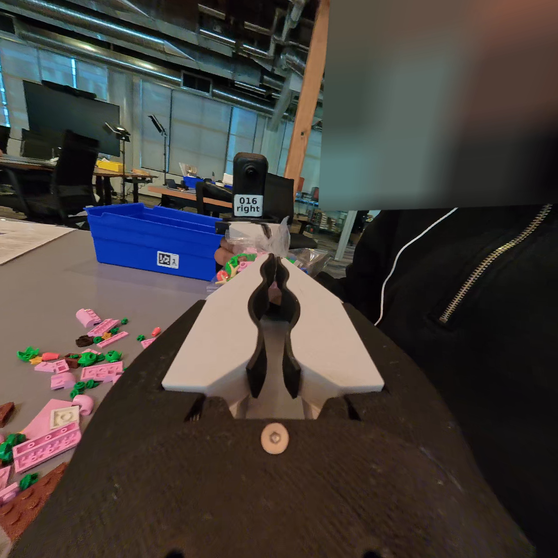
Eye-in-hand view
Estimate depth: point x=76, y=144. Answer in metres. 1.68 metres.
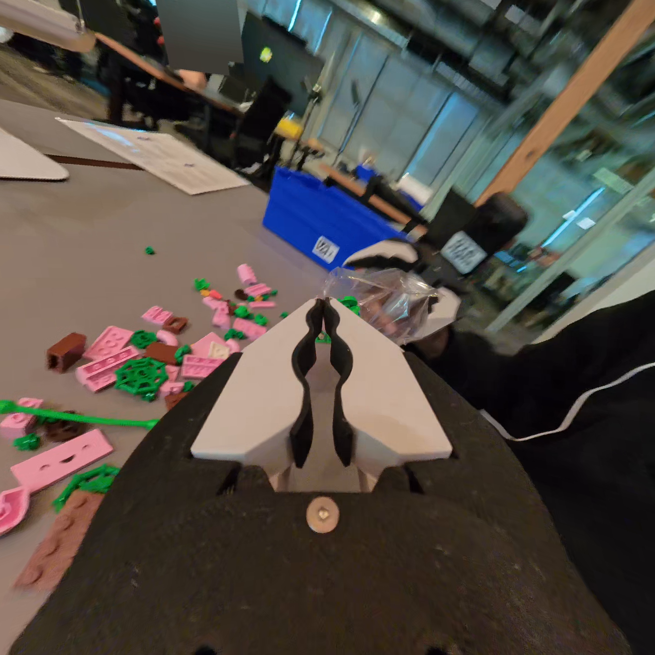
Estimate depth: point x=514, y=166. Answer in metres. 2.32 metres.
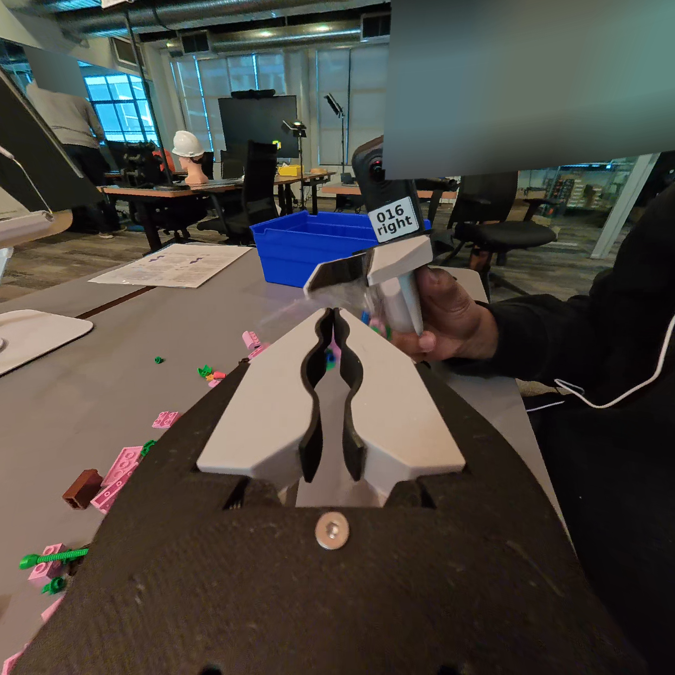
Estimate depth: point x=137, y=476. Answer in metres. 0.06 metres.
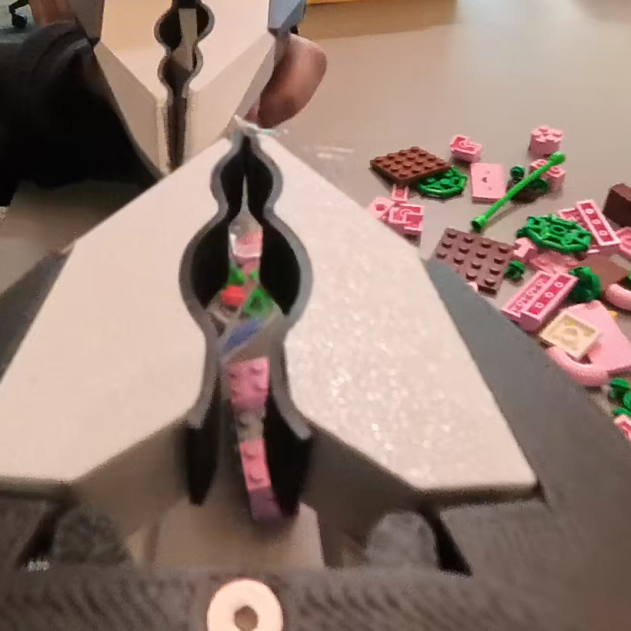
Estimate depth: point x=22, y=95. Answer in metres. 0.32 metres.
